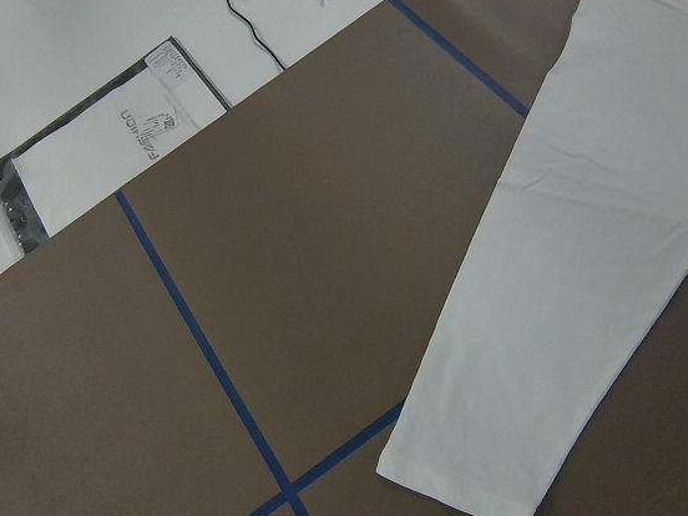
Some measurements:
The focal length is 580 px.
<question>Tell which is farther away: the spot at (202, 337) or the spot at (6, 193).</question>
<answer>Comparing how far the spot at (202, 337) and the spot at (6, 193) are from the camera, the farther is the spot at (6, 193).</answer>
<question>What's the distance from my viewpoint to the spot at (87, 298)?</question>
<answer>The camera is separated from the spot at (87, 298) by 62.9 cm.</answer>
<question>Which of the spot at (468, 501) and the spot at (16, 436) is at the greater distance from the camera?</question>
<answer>Ranking the spot at (468, 501) and the spot at (16, 436) by depth, the farther comes out as the spot at (16, 436).</answer>
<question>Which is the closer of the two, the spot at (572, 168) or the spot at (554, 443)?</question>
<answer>In this photo, of the spot at (572, 168) and the spot at (554, 443), the one closer to the camera is the spot at (554, 443).</answer>
